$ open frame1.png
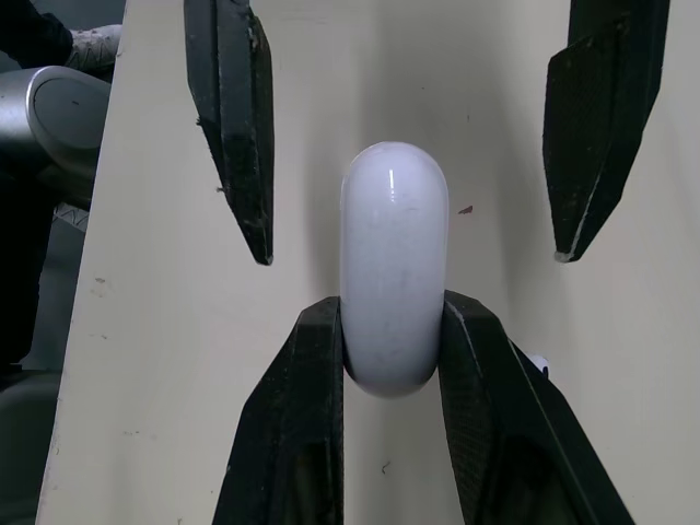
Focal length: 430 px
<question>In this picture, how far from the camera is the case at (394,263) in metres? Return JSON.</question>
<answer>{"value_m": 0.078}</answer>
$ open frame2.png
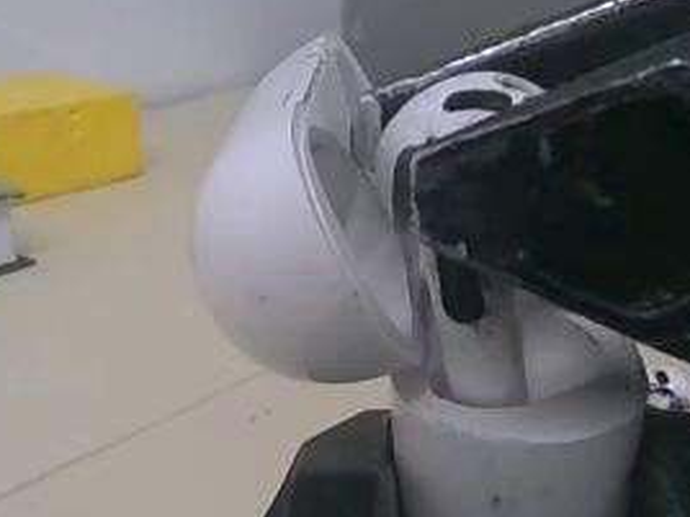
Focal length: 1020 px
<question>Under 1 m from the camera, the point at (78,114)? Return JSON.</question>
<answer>{"value": true}</answer>
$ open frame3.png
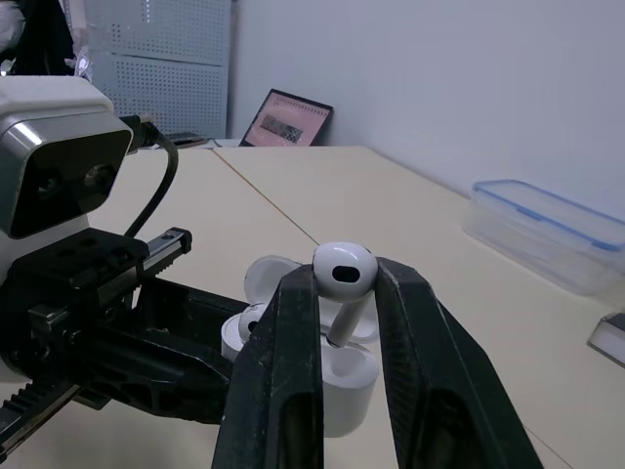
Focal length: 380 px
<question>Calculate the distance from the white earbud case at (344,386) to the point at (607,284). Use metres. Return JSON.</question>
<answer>{"value_m": 0.498}</answer>
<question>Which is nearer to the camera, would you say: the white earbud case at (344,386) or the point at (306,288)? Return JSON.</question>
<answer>{"value": "point at (306,288)"}</answer>
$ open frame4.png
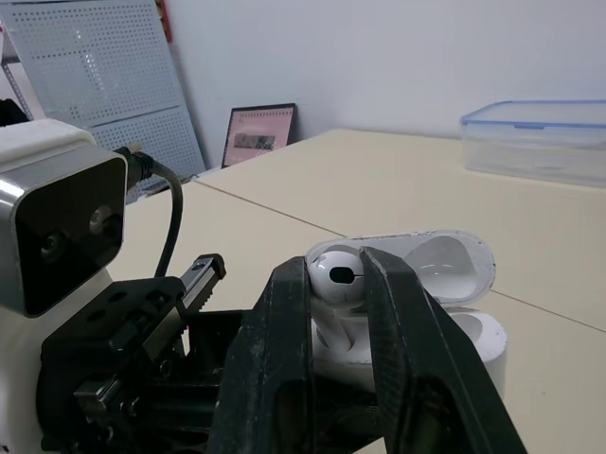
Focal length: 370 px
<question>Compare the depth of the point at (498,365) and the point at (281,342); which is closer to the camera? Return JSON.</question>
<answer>{"value": "point at (281,342)"}</answer>
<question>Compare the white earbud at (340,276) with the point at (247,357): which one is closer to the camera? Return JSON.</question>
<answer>{"value": "point at (247,357)"}</answer>
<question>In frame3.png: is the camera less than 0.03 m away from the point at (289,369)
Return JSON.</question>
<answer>{"value": false}</answer>
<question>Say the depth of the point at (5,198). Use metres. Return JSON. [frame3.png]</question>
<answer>{"value_m": 0.108}</answer>
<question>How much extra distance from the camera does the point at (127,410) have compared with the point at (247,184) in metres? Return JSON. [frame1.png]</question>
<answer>{"value_m": 0.078}</answer>
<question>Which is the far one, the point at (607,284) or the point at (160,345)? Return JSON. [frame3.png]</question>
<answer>{"value": "point at (607,284)"}</answer>
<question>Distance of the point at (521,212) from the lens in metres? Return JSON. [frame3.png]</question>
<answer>{"value_m": 0.516}</answer>
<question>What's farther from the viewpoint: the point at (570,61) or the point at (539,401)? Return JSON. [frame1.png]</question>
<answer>{"value": "point at (570,61)"}</answer>
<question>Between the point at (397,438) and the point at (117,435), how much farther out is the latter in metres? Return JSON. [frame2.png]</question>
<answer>{"value_m": 0.244}</answer>
